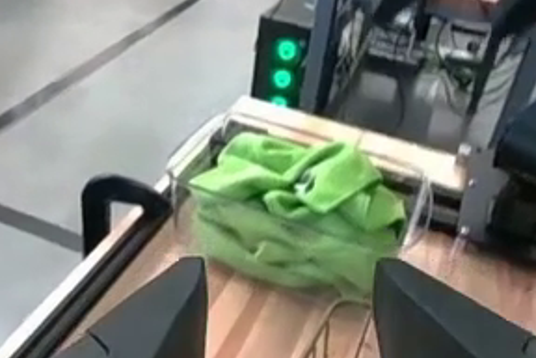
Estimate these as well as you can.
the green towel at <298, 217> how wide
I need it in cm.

13.7

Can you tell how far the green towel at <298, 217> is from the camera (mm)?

556

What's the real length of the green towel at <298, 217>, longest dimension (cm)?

20.4

